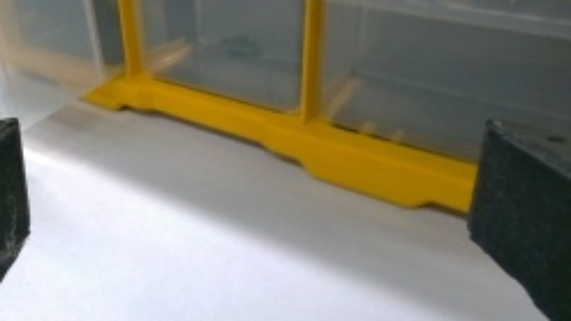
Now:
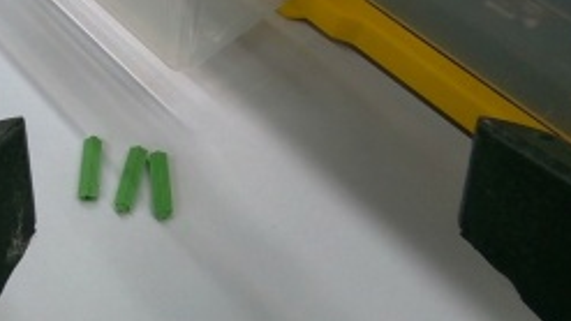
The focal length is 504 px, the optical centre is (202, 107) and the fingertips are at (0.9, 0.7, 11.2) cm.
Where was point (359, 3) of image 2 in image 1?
[152, 82]
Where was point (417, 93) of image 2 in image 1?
[210, 129]
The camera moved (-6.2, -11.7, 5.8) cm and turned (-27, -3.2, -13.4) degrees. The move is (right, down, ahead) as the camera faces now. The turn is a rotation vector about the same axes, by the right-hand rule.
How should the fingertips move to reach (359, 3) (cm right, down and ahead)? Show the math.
Match in image 1: (152, 82)
Lens distortion: small
Without the rotation = (152, 82) rotated by (27, 3.2, 13.4) degrees = (214, -189)
Disparity in y = -189 - 3 = -192 px
Pixels from centre = -189 - 107 = -296 px
Depth = (focal length * move down - pixels from centre * move ahead) / disparity = (504 * (-11.7) - (-296) * 5.8) / (-192) = (-5896.8 - (-1716.8)) / (-192) = -4180 / (-192) = 21.8 cm
Right of the camera = (x - centre x) * depth / focal length = (359 - 202) * 21.8 / 504 = 6.8 cm
Down from the camera = (y - centre y) * depth / focal length = (3 - 107) * 21.8 / 504 = -4.5 cm
From the fingertips = (right, down, depth) - fingertips = (6.8, -4.5, 21.8) - (0.9, 0.7, 11.2) = (5.9, -5.2, 10.6) cm
If I closed now, would that point be between the fingertips? no
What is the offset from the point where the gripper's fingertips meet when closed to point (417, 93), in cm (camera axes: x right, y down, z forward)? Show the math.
Match in image 1: (210, 129)
Lens distortion: small
Without the rotation = (210, 129) rotated by (27, 3.2, 13.4) degrees = (265, -115)
Disparity in y = -115 - 93 = -208 px
Pixels from centre = -115 - 107 = -222 px
Depth = (focal length * move down - pixels from centre * move ahead) / disparity = (504 * (-11.7) - (-222) * 5.8) / (-208) = (-5896.8 - (-1287.6)) / (-208) = -4609.2 / (-208) = 22.2 cm
Right of the camera = (x - centre x) * depth / focal length = (417 - 202) * 22.2 / 504 = 9.5 cm
Down from the camera = (y - centre y) * depth / focal length = (93 - 107) * 22.2 / 504 = -0.6 cm
From the fingertips = (right, down, depth) - fingertips = (9.5, -0.6, 22.2) - (0.9, 0.7, 11.2) = (8.6, -1.3, 11.0) cm
If I closed now, would that point be between the fingertips? no
